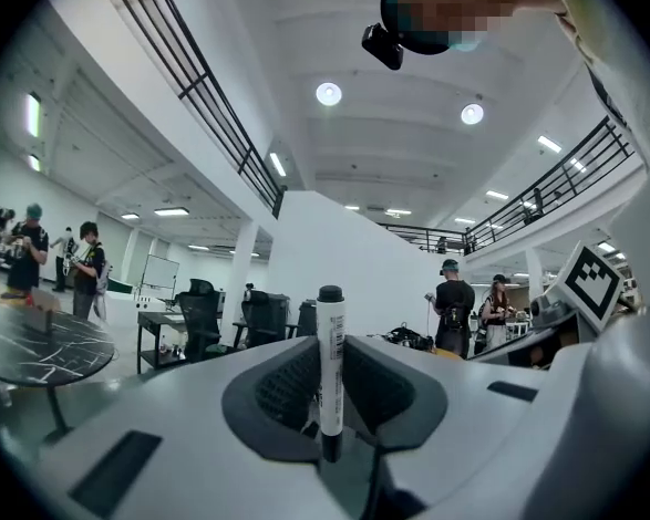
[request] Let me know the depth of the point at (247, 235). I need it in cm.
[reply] approx. 321.0 centimetres
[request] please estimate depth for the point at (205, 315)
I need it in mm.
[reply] approx. 1652 millimetres
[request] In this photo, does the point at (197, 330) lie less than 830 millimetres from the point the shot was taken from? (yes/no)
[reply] no
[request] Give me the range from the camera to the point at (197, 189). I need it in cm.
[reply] approx. 258.1 centimetres
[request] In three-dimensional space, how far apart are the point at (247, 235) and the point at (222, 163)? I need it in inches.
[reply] approx. 58.1 inches
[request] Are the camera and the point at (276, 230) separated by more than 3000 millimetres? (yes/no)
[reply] yes
